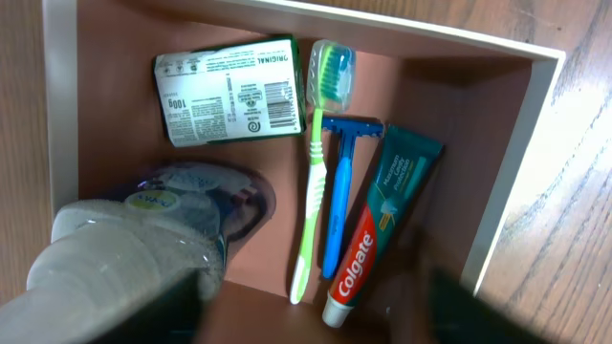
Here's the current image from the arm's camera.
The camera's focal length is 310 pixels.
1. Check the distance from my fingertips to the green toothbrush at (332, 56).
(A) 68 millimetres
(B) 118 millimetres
(B)
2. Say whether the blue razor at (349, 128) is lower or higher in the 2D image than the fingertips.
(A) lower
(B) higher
(B)
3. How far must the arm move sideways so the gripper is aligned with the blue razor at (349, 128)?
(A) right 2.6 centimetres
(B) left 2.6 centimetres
(A)
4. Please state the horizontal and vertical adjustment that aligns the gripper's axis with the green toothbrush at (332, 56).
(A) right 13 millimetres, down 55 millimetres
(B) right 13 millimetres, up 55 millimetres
(B)
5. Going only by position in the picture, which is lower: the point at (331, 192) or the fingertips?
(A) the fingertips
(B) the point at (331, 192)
(A)
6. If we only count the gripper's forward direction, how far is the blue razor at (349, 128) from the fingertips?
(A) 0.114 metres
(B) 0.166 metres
(A)
